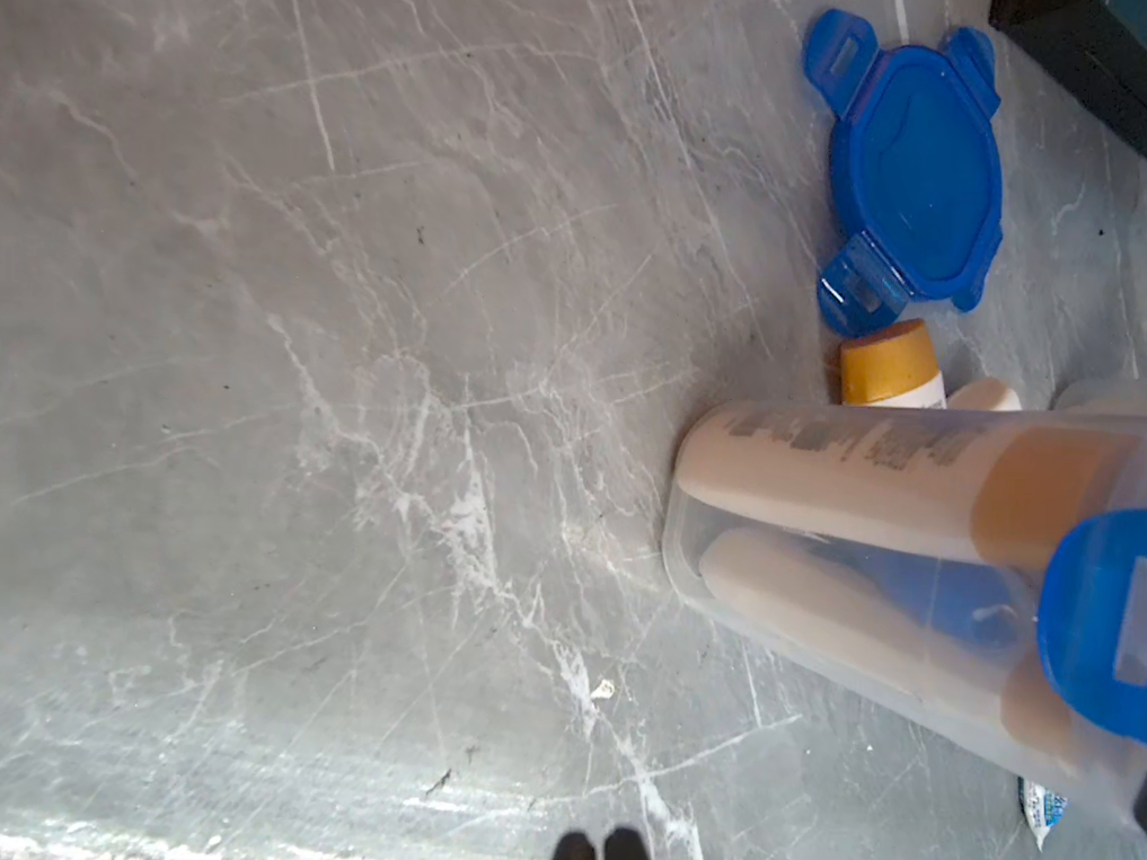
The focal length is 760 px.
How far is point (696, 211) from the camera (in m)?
0.24
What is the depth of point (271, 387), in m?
0.18
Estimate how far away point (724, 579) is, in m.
0.22
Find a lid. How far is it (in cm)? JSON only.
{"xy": [888, 362], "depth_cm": 26.0}
